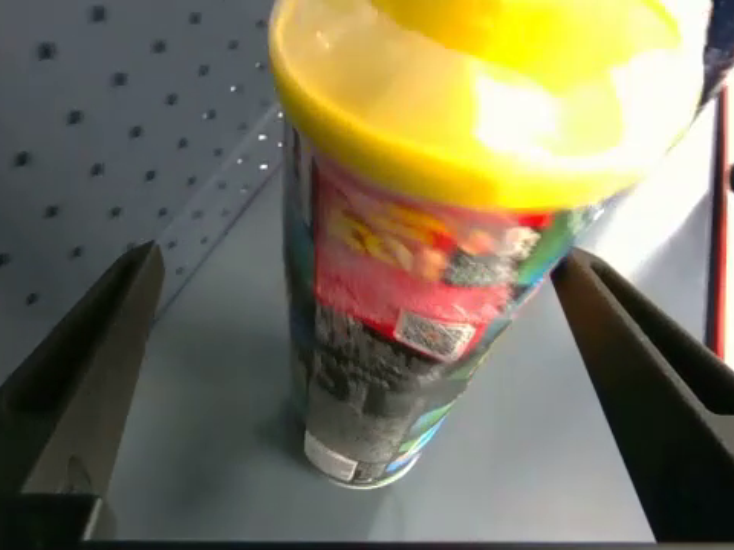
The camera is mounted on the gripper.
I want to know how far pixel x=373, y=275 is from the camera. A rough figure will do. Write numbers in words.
nine centimetres
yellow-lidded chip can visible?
yes
